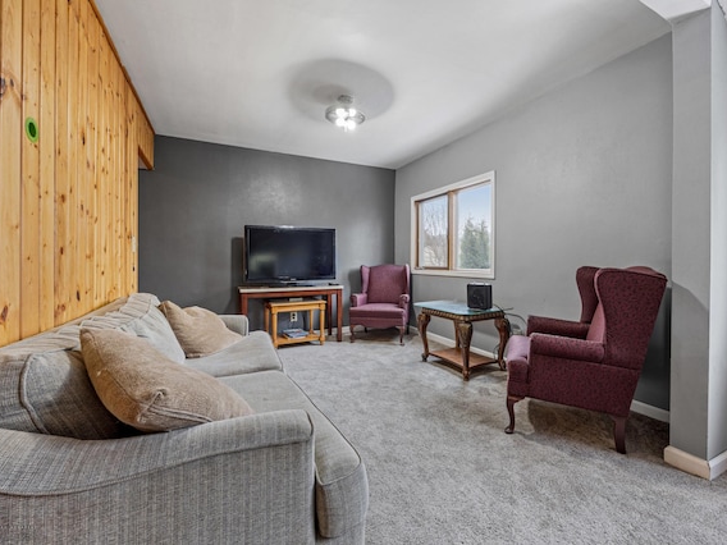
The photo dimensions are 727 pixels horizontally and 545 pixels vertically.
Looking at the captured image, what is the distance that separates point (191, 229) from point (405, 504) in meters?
3.88

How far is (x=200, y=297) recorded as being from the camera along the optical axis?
4.25 metres

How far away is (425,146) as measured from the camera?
431 cm

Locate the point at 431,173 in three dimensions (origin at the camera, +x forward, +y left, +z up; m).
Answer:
(4.49, -0.92, 1.32)

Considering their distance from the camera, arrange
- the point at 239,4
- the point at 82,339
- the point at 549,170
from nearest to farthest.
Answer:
the point at 82,339 → the point at 239,4 → the point at 549,170

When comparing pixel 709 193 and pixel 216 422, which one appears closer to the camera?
pixel 216 422

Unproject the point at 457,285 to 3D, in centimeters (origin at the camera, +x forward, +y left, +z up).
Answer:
(407, -114, -16)

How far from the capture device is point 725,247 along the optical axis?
5.53ft

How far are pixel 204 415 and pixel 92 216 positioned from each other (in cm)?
176

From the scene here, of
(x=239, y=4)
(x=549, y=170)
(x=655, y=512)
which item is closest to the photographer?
(x=655, y=512)

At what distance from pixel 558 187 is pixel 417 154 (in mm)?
2202

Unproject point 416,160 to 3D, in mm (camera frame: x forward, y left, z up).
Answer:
(4830, -765, 1598)

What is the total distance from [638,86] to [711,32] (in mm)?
718

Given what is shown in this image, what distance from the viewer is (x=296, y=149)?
448 centimetres

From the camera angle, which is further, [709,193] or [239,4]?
[239,4]

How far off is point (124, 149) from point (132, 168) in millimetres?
346

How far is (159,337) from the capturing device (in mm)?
1673

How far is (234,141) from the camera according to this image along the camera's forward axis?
13.8ft

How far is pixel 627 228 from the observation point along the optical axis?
7.73 feet

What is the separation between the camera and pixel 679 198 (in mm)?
1726

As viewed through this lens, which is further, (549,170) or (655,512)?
(549,170)

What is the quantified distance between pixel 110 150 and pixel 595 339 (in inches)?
135

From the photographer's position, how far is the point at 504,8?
6.39 ft
